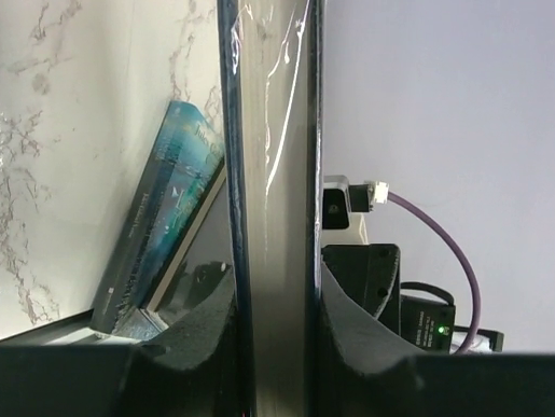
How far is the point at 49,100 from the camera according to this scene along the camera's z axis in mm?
282

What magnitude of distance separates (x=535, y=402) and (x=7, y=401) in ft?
0.13

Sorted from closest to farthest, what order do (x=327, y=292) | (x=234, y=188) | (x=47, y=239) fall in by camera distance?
(x=234, y=188) < (x=327, y=292) < (x=47, y=239)

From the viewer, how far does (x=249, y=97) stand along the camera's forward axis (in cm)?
7.9

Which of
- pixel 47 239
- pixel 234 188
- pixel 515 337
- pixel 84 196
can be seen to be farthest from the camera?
pixel 515 337

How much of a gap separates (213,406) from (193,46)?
0.41 meters

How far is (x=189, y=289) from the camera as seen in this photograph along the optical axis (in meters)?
0.40

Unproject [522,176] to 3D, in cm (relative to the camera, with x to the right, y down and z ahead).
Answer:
(43.5, -5.8, 74.0)

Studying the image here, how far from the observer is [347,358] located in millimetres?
70

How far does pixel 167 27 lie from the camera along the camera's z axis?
385 millimetres

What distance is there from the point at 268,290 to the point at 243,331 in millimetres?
12

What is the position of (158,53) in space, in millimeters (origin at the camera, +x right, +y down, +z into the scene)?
(-105, -138, 379)

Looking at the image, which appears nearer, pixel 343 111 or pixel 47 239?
pixel 47 239

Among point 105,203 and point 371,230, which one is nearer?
point 105,203

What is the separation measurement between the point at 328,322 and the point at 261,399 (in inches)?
1.03

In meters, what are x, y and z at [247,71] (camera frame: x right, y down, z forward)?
(-0.005, -0.025, 0.077)

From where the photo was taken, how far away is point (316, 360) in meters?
0.10

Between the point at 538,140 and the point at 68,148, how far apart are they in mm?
746

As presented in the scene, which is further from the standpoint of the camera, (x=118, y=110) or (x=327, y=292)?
(x=118, y=110)

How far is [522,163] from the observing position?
0.74 m

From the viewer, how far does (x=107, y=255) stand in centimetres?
35.4

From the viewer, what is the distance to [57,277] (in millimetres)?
309

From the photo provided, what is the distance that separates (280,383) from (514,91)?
31.71 inches
